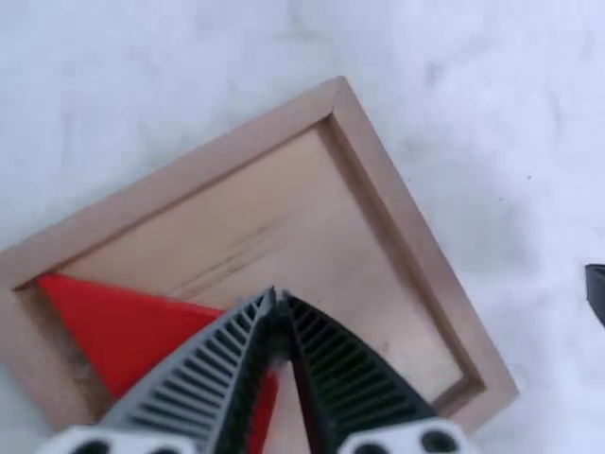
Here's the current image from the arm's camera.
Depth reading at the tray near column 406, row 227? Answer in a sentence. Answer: Relative to the camera, the tray near column 406, row 227 sits at a depth of 150 mm.
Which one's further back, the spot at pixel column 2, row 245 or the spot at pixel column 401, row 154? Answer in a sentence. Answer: Of the spot at pixel column 2, row 245 and the spot at pixel column 401, row 154, the more distant from the viewpoint is the spot at pixel column 401, row 154.
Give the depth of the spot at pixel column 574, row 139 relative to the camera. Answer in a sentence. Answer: The camera sees the spot at pixel column 574, row 139 at a depth of 171 mm.
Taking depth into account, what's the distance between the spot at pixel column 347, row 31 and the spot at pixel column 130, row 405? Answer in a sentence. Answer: distance from the spot at pixel column 347, row 31 to the spot at pixel column 130, row 405 is roughly 135 mm
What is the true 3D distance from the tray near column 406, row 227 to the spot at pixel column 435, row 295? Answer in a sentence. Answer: The real-world distance between the tray near column 406, row 227 and the spot at pixel column 435, row 295 is approximately 26 mm.
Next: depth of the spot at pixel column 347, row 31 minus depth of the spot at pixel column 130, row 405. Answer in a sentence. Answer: Relative to the camera, the spot at pixel column 347, row 31 is deeper than the spot at pixel column 130, row 405 by 69 mm.
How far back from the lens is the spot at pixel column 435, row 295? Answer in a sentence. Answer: The spot at pixel column 435, row 295 has a depth from the camera of 151 mm.
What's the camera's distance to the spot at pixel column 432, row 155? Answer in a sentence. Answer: From the lens, the spot at pixel column 432, row 155 is about 158 mm away.
